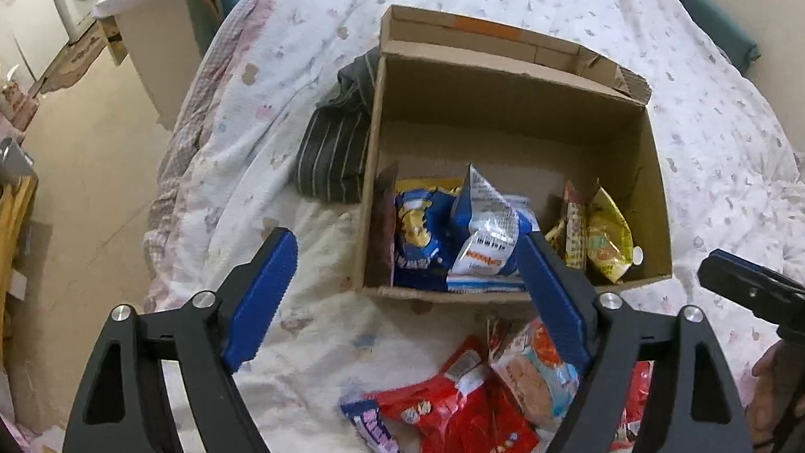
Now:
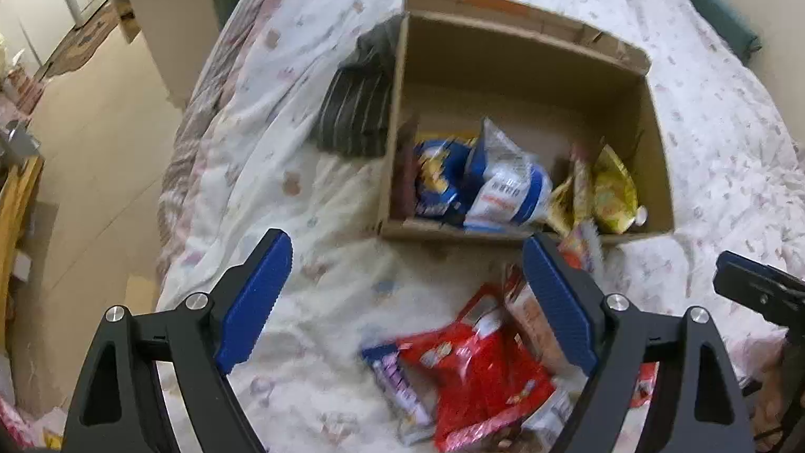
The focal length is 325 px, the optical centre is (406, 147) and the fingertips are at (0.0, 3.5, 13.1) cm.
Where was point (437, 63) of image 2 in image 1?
[420, 102]
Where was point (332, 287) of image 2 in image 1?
[312, 341]
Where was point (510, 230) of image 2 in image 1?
[496, 283]
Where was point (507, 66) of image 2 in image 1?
[495, 103]
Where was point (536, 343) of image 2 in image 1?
[520, 401]
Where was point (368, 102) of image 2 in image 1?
[348, 144]
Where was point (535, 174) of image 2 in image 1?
[523, 224]
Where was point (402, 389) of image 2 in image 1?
[383, 442]
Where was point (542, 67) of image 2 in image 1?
[533, 104]
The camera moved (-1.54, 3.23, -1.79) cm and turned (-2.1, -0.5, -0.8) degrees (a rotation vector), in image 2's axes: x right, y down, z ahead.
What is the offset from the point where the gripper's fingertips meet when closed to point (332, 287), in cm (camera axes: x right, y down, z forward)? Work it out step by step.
In image 1: (312, 341)
Lens distortion: too large to triangulate
Depth by eye: about 24.3 cm
Right of the camera: about -6.0 cm
Down from the camera: about 11.5 cm
Offset = (right, down, depth) - fingertips = (-6.0, 11.5, 24.3) - (0.0, 3.5, 13.1) = (-6.0, 8.0, 11.2) cm
If I closed now, would that point be between the fingertips? no
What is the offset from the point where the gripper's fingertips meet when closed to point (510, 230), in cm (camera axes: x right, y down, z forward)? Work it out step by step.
In image 1: (496, 283)
Lens distortion: too large to triangulate
Depth by eye: about 26.6 cm
Right of the camera: about 9.0 cm
Down from the camera: about 7.2 cm
Offset = (right, down, depth) - fingertips = (9.0, 7.2, 26.6) - (0.0, 3.5, 13.1) = (9.0, 3.7, 13.5) cm
If I closed now, would that point be between the fingertips? no
